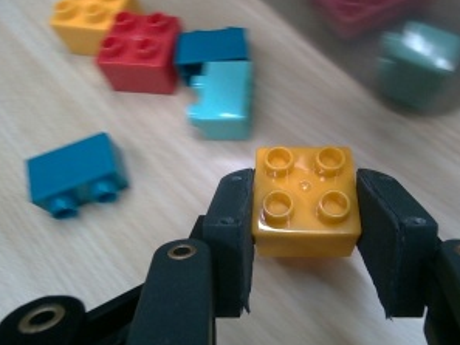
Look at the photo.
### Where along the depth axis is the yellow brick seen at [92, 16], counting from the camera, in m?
0.155 metres

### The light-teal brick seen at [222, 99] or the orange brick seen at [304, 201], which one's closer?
the orange brick

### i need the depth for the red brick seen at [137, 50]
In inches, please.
5.6 inches

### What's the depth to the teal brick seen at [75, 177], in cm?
12.3 centimetres

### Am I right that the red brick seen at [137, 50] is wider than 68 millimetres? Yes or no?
no

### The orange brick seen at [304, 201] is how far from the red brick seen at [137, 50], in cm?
10.4 centimetres

